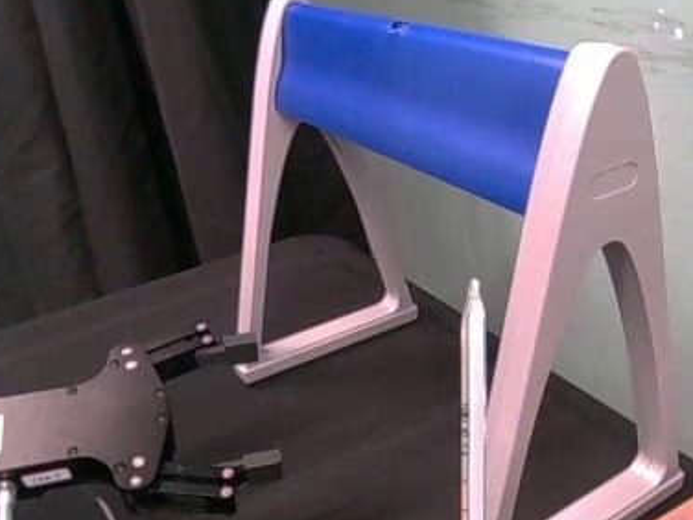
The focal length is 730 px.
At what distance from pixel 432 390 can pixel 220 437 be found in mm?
160

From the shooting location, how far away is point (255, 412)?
548 mm

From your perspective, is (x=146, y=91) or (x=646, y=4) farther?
(x=146, y=91)

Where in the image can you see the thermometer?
(472, 430)

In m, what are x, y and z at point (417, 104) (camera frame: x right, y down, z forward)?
(0.036, -0.078, 0.371)

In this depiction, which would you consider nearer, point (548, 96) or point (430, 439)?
point (548, 96)

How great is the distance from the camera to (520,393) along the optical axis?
309 mm

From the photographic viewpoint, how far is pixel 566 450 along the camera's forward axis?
0.469 m

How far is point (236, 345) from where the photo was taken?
1.332 feet

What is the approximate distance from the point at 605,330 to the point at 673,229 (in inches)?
7.13

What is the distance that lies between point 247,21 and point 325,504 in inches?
27.78

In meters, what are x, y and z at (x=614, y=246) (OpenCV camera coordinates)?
(0.120, -0.006, 0.317)

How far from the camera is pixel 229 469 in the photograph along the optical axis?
13.73 inches

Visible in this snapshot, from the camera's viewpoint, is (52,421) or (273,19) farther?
(273,19)

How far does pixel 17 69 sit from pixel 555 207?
0.941 m

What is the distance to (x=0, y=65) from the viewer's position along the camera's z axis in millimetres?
1044

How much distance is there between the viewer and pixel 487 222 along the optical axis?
102.5 centimetres

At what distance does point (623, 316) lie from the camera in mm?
356
